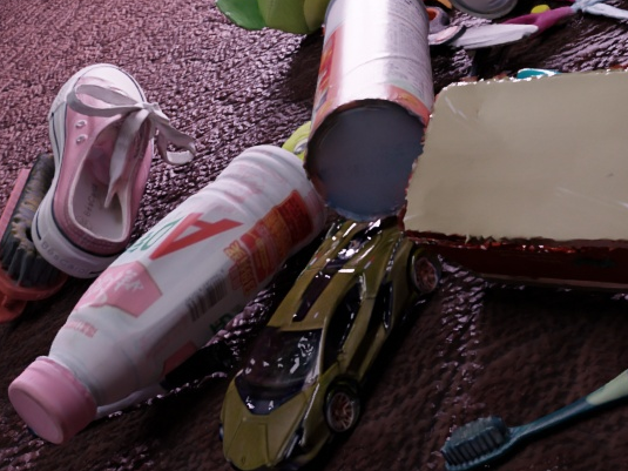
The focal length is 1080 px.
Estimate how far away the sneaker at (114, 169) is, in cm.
82.1
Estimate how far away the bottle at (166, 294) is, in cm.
58.6
